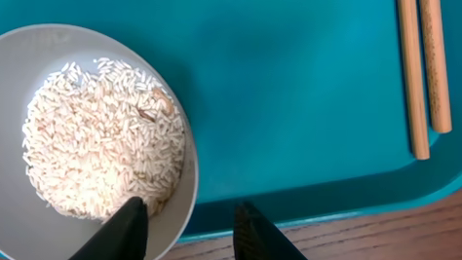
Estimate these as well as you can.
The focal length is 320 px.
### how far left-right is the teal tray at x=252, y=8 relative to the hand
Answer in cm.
right: 3.2

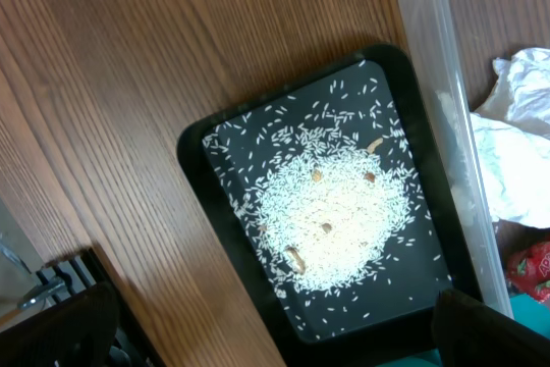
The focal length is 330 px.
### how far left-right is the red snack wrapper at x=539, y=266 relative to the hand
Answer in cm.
right: 22.2

